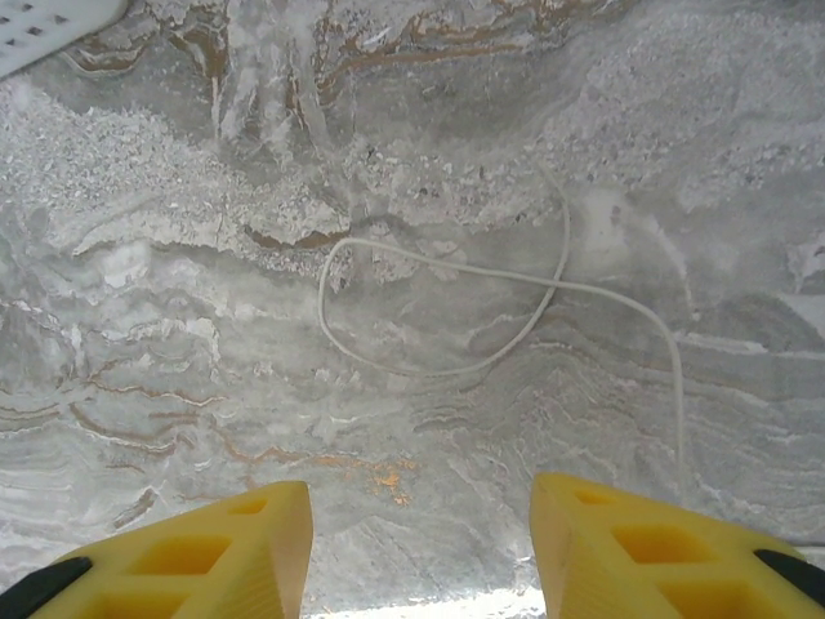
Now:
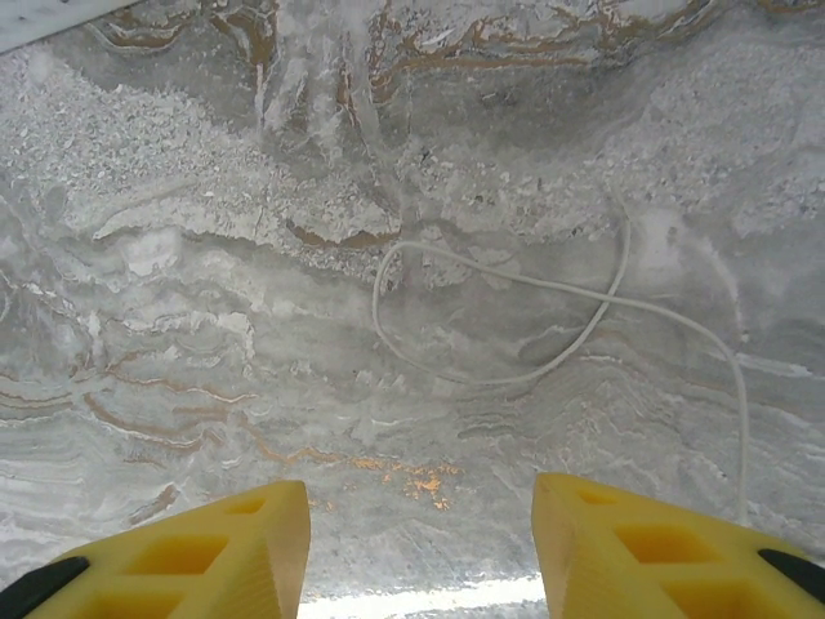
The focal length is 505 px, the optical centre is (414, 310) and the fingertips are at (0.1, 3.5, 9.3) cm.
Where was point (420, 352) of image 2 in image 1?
[374, 348]
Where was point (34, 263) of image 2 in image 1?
[22, 282]
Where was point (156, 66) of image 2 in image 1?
[122, 87]
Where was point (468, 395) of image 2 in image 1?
[422, 388]
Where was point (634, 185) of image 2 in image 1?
[575, 166]
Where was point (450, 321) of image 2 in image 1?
[401, 316]
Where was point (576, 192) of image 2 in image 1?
[518, 178]
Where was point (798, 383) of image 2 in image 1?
[754, 361]
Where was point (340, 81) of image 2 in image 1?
[289, 87]
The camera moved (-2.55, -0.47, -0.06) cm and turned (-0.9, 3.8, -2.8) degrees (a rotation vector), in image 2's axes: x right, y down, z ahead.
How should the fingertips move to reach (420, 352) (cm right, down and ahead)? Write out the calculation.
In image 1: (374, 348)
Lens distortion: small
Without the rotation = (374, 348) rotated by (0.9, -3.8, 2.8) degrees = (339, 337)
Disparity in x = 339 - 420 = -81 px
Pixels from centre = 339 - 414 = -75 px
Depth = (focal length * move right - pixels from centre * move ahead) / disparity = (505 * (-2.55) - (-75) * (-0.06)) / (-81) = (-1287.75 - 4.5) / (-81) = -1292.25 / (-81) = 16.0 cm
Right of the camera = (x - centre x) * depth / focal length = (420 - 414) * 16.0 / 505 = 0.2 cm
Down from the camera = (y - centre y) * depth / focal length = (352 - 310) * 16.0 / 505 = 1.3 cm
From the fingertips = (right, down, depth) - fingertips = (0.2, 1.3, 16.0) - (0.1, 3.5, 9.3) = (0.1, -2.2, 6.7) cm
Between the fingers? no
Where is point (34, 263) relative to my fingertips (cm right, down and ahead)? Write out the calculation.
In image 1: (22, 282)
Lens distortion: small
Without the rotation = (22, 282) rotated by (0.9, -3.8, 2.8) degrees = (-33, 251)
Disparity in x = -33 - 34 = -67 px
Pixels from centre = -33 - 414 = -447 px
Depth = (focal length * move right - pixels from centre * move ahead) / disparity = (505 * (-2.55) - (-447) * (-0.06)) / (-67) = (-1287.75 - 26.82) / (-67) = -1314.57 / (-67) = 19.6 cm
Right of the camera ≈ -14.9 cm
Down from the camera ≈ -1.8 cm
From the fingertips = (right, down, depth) - fingertips = (-14.9, -1.8, 19.6) - (0.1, 3.5, 9.3) = (-15.0, -5.3, 10.3) cm
Between the fingers? no
